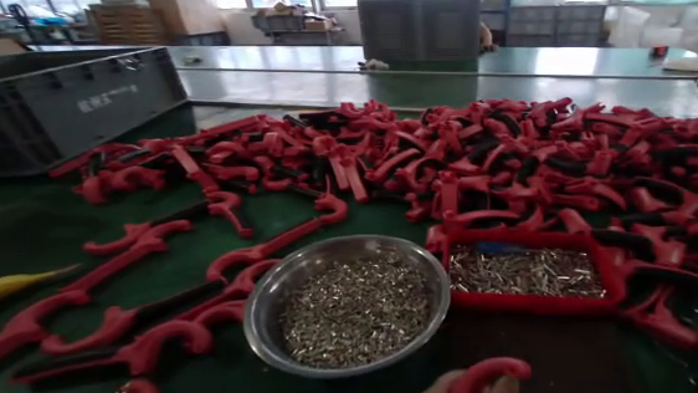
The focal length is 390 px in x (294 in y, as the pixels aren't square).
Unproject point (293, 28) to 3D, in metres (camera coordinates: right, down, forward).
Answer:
(-0.950, -3.734, 6.288)

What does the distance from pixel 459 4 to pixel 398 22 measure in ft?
1.077

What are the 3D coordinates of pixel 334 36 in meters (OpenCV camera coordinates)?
(-0.233, -3.165, 5.501)

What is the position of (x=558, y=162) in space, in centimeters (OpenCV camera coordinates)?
(29.4, -6.1, 49.7)

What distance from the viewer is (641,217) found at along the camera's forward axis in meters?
0.463

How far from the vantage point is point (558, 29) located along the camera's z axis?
3990 millimetres

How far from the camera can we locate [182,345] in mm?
435

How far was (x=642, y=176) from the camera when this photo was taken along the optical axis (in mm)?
539

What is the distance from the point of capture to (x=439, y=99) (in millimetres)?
1460

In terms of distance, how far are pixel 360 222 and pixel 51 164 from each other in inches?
25.15

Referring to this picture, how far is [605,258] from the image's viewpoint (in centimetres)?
39.7

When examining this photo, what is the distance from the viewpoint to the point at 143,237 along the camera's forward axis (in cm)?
60.0

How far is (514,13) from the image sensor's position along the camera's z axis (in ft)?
14.459

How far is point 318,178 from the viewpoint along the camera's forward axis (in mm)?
679
